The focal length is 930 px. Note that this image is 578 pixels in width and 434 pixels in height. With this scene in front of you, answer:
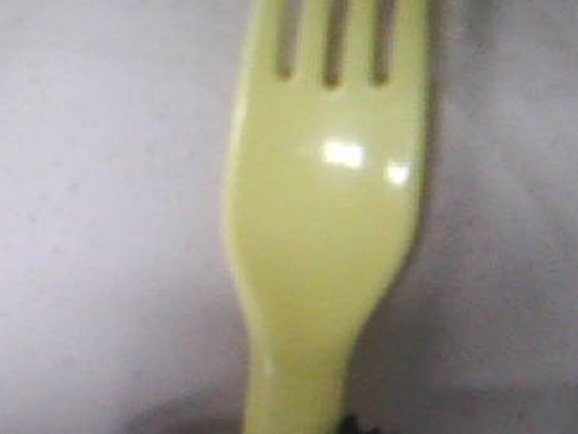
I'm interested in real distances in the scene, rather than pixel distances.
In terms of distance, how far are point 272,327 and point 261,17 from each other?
0.124 feet

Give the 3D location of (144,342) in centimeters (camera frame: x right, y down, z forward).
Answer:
(-2.0, 1.7, 12.5)

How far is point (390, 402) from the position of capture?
0.123m

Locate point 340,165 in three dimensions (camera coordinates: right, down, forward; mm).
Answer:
(6, -6, 113)

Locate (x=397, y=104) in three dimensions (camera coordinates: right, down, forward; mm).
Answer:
(13, -13, 113)

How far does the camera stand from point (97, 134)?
12.3 cm

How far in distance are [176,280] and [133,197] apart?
0.013 meters

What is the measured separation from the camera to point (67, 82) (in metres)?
0.123

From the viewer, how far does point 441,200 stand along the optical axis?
0.120 m

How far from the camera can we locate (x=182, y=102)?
0.123 m

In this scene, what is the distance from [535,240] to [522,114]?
17mm

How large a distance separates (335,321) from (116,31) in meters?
0.048

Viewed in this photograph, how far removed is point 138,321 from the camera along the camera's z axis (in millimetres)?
124

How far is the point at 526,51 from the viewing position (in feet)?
0.384

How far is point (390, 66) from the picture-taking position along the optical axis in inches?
4.54

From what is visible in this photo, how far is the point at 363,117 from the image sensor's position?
11.3cm

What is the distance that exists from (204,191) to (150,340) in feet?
0.071

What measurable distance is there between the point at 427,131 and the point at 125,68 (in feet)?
0.132
